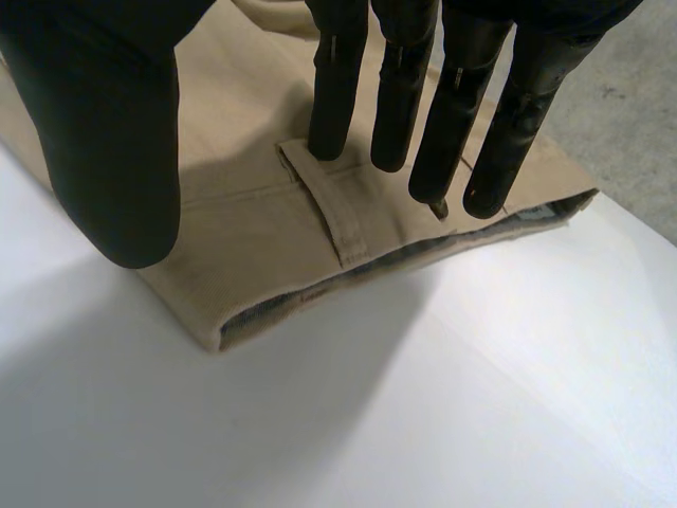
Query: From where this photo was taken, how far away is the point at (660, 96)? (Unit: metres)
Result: 0.540 meters.
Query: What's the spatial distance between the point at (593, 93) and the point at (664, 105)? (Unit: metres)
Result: 0.084 meters.
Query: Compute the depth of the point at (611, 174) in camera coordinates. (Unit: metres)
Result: 0.597 meters.
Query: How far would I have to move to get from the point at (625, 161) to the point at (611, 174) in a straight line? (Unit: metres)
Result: 0.023 meters.
